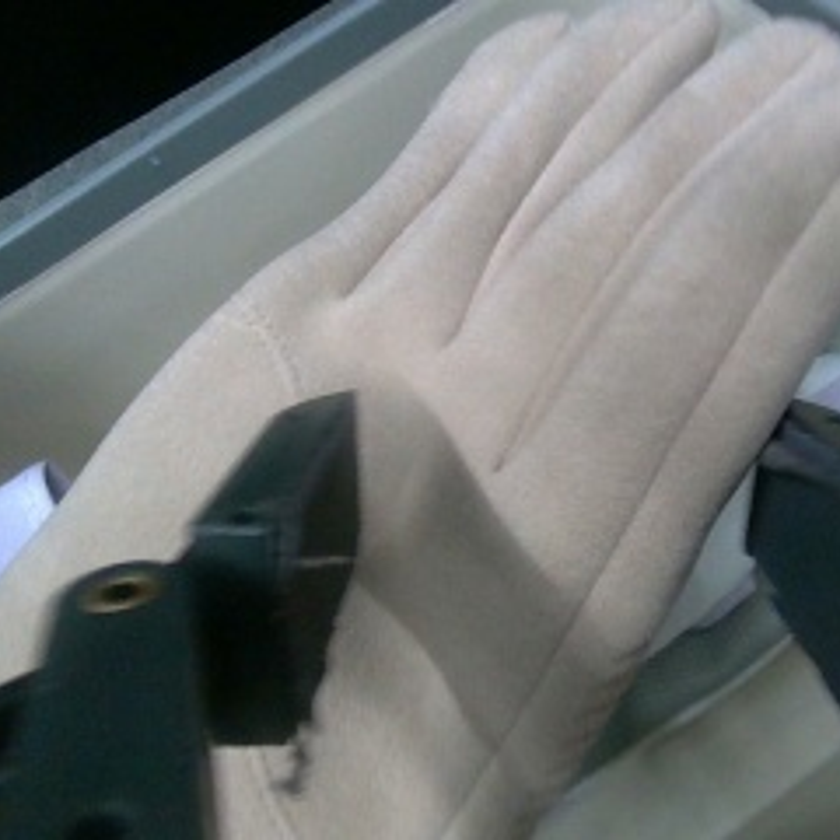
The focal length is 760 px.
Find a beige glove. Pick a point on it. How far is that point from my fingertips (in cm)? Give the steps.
Where the fingertips would meet: at (542, 463), depth: about 11.2 cm
Beige glove: at (568, 299), depth: about 9.4 cm
Forward = object depth - fingertip depth = 9.4 - 11.2 = -1.8 cm
Right of the fingertips: about 0.2 cm
Down from the fingertips: about -2.1 cm
Straight-line distance = sqrt(forward^2 + right^2 + down^2) = sqrt((-1.8)^2 + 0.2^2 + (-2.1)^2) = 2.8 cm
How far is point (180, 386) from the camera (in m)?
0.100
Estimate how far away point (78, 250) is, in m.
0.181
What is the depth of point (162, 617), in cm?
6.3
